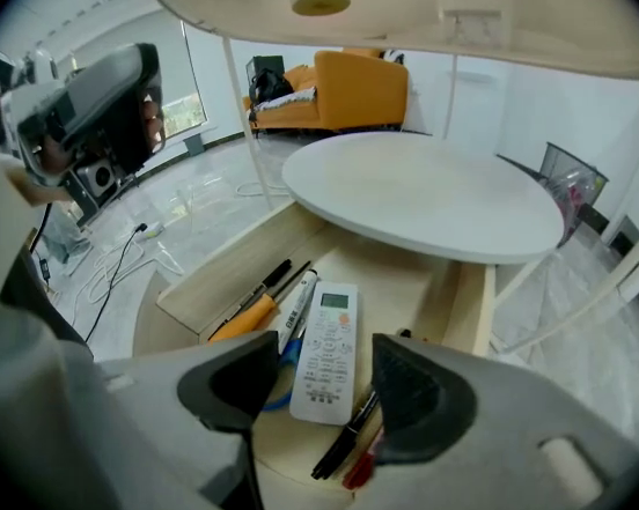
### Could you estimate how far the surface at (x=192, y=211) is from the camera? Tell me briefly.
The depth is 65.3 cm.

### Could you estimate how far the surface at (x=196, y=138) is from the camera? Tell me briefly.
The depth is 205.7 cm.

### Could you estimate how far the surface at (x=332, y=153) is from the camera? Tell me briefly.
The depth is 26.6 cm.

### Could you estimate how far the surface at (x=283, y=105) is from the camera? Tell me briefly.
The depth is 94.6 cm.

